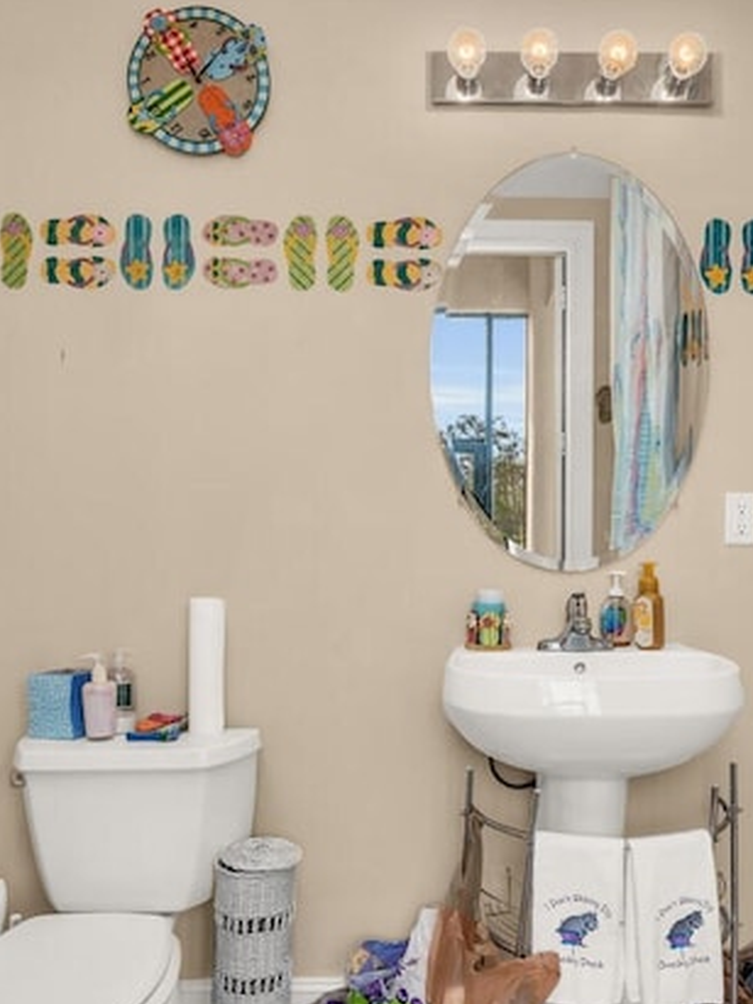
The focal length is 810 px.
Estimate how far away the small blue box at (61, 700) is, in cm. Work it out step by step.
Endpoints: (57, 669), (57, 740)
Actual size ≈ 14.4 cm
Apparent size = 740 - 669 = 71 px
Distance = focal length · actual size / apparent size = 810 · 14.4 / 71 = 164.3 cm
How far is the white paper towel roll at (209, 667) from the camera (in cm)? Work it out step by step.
Endpoints: (207, 597), (206, 736)
Actual size ≈ 28.9 cm
Apparent size = √((207 - 206)² + (736 - 597)²) = 139 px
Distance = focal length · actual size / apparent size = 810 · 28.9 / 139 = 168.4 cm
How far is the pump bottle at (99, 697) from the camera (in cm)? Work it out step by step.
Endpoints: (96, 654), (101, 741)
Actual size ≈ 17.3 cm
Apparent size = √((101 - 96)² + (741 - 654)²) = 87 px
Distance = focal length · actual size / apparent size = 810 · 17.3 / 87 = 161.1 cm
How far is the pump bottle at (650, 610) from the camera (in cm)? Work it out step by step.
Endpoints: (647, 561), (647, 650)
Actual size ≈ 19.0 cm
Apparent size = 650 - 561 = 89 px
Distance = focal length · actual size / apparent size = 810 · 19.0 / 89 = 172.9 cm
